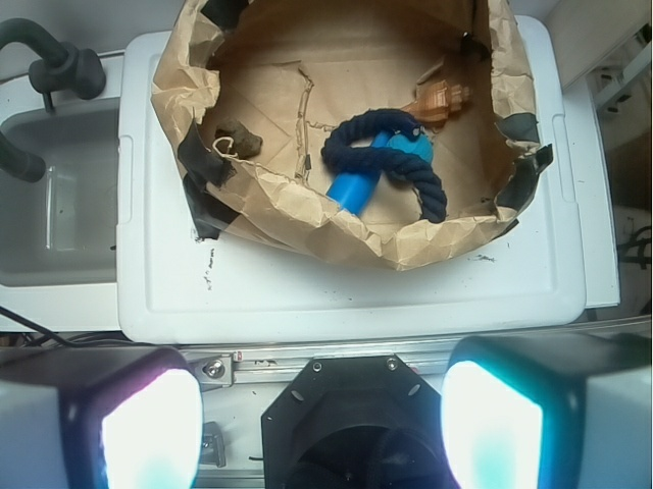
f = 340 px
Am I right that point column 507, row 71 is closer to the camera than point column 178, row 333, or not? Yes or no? Yes.
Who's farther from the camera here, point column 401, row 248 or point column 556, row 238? Point column 556, row 238.
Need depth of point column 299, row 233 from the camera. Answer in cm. 20.0 centimetres.
